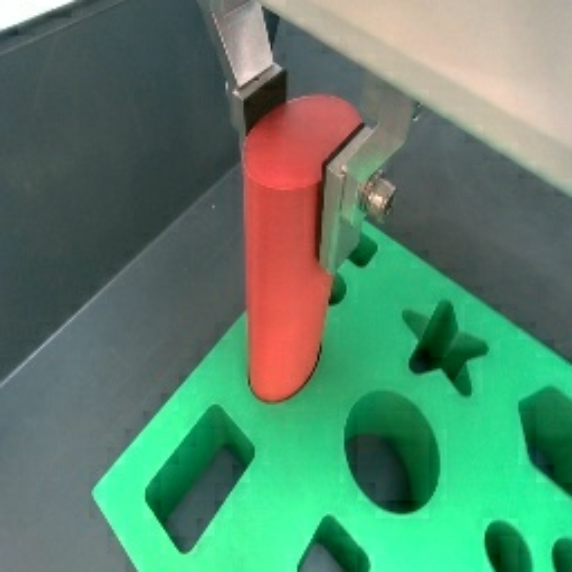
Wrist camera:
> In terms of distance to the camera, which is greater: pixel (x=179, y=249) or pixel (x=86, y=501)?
pixel (x=179, y=249)
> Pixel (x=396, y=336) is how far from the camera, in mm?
231 mm
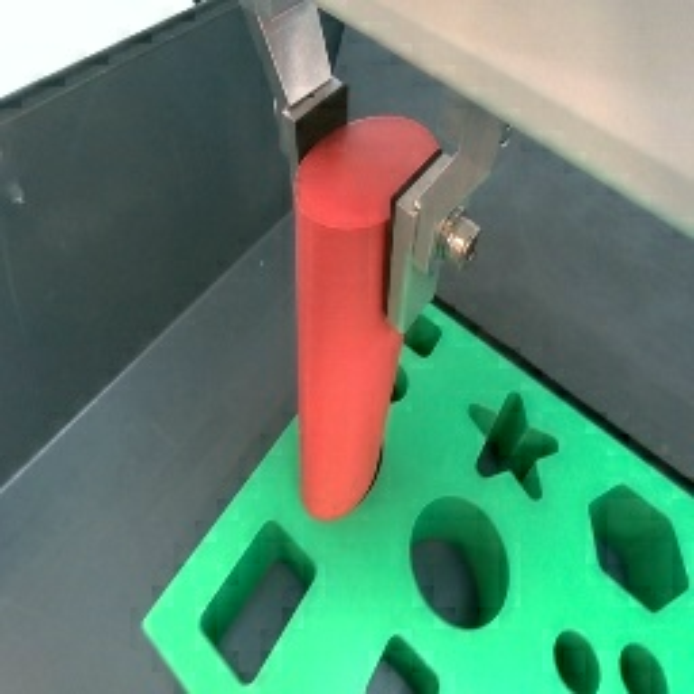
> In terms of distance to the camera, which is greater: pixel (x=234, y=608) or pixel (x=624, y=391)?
pixel (x=624, y=391)
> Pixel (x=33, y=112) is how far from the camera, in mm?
244 mm
